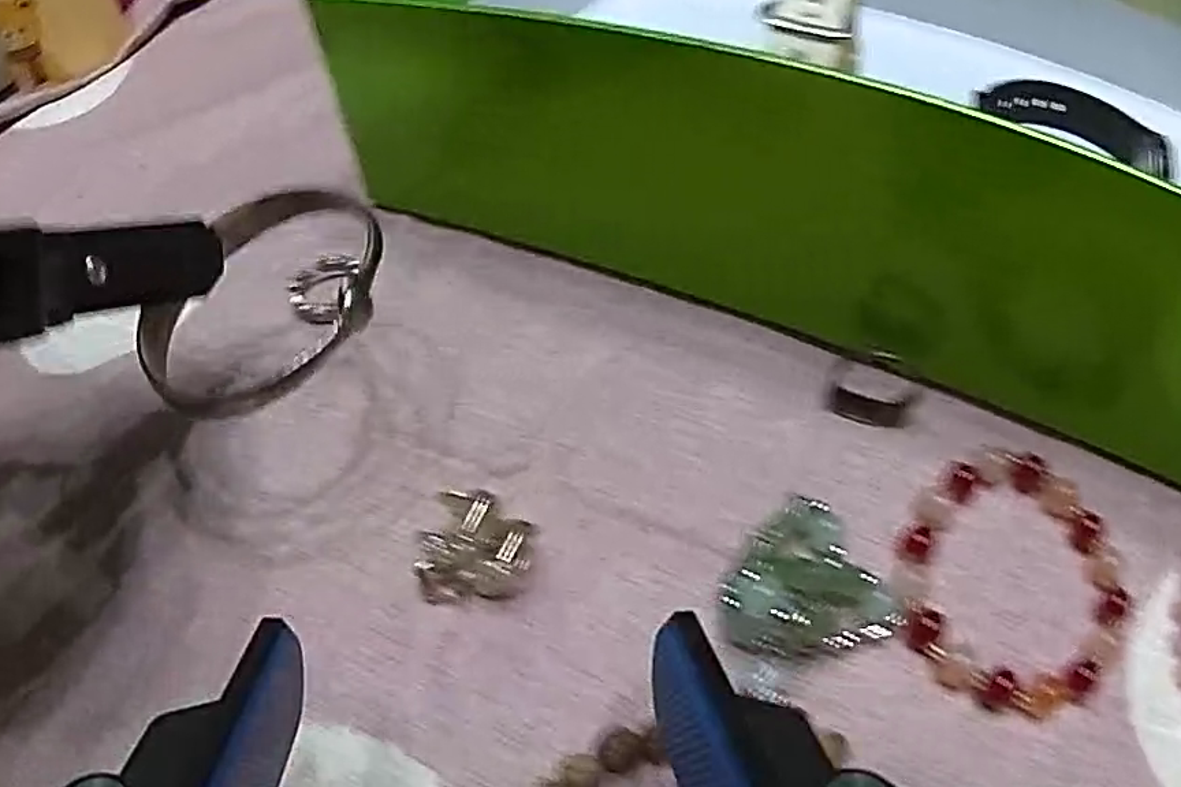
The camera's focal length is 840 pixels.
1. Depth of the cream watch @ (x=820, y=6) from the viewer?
I'd say 18.8 cm.
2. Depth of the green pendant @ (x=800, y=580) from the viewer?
I'd say 15.1 cm.
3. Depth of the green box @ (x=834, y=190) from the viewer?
I'd say 15.8 cm.
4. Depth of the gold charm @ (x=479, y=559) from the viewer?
I'd say 17.2 cm.
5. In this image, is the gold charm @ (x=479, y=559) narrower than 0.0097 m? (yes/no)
no
